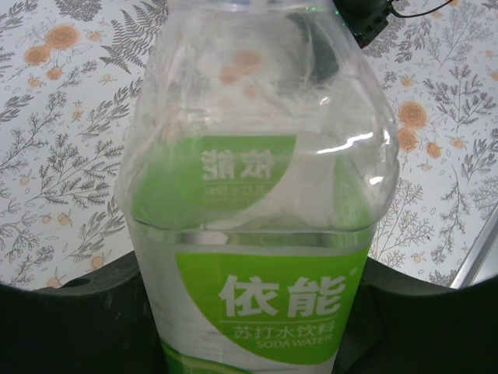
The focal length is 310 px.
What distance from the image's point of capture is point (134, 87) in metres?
0.393

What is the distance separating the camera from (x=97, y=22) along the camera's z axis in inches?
16.51

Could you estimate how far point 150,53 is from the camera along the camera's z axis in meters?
0.408

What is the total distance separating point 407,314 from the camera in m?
0.062

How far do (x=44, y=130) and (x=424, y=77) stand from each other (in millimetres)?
511

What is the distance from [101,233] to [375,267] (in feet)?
1.030

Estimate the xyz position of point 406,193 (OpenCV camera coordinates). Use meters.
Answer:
(0.198, 0.007, 0.375)

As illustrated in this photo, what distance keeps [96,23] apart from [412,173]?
1.536 feet

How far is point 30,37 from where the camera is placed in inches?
15.92

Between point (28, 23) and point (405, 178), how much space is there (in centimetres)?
54.0

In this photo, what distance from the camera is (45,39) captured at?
405mm

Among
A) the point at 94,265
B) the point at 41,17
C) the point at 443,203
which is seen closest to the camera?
the point at 94,265

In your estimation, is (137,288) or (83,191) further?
(83,191)

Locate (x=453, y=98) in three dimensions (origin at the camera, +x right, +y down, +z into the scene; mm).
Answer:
(291, -125, 424)

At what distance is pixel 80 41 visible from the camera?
0.408 metres

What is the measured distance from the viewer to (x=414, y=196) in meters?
0.375

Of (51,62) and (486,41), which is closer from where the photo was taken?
(51,62)

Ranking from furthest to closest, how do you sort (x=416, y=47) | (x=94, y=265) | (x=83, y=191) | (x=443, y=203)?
(x=416, y=47) > (x=443, y=203) > (x=83, y=191) > (x=94, y=265)

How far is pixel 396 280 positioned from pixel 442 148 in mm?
394

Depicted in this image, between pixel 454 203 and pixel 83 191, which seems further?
pixel 454 203

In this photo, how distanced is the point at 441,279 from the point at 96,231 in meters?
0.394

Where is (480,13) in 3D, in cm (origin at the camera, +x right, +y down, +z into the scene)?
(36.9, -27.4, 47.7)

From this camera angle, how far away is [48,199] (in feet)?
1.121
